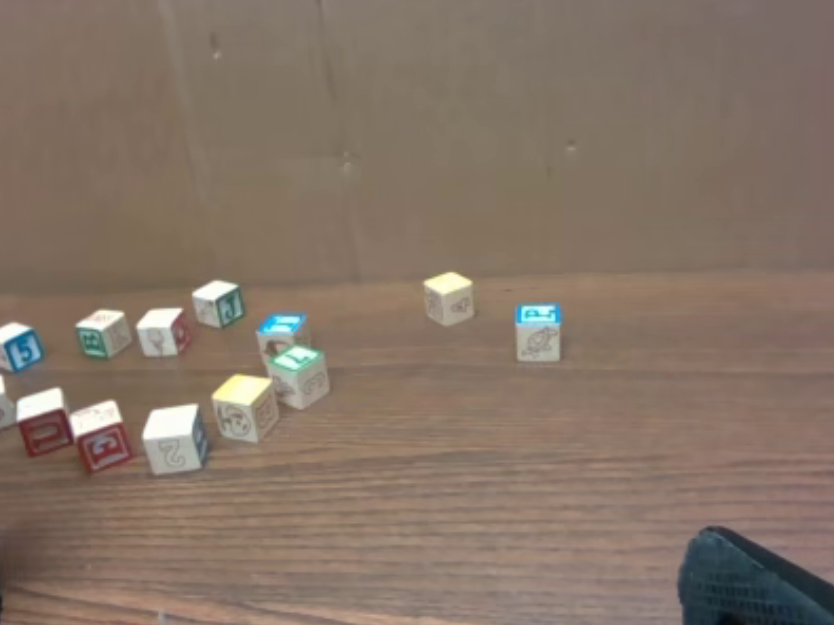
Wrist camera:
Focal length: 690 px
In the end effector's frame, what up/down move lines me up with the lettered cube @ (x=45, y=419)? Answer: 18.5cm down
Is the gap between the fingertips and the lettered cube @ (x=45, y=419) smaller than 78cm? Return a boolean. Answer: true
